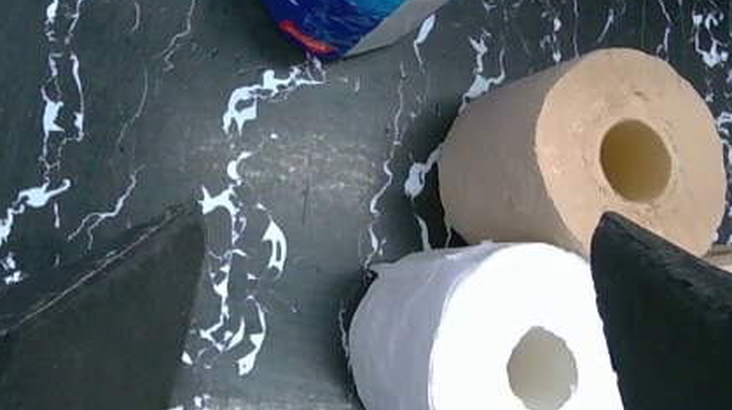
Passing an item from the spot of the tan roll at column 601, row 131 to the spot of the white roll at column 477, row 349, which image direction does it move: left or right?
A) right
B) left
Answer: B
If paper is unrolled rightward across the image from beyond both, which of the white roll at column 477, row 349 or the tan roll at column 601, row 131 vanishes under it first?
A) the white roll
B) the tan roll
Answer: A
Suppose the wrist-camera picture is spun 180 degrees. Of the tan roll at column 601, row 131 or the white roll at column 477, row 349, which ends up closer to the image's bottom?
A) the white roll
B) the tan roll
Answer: B
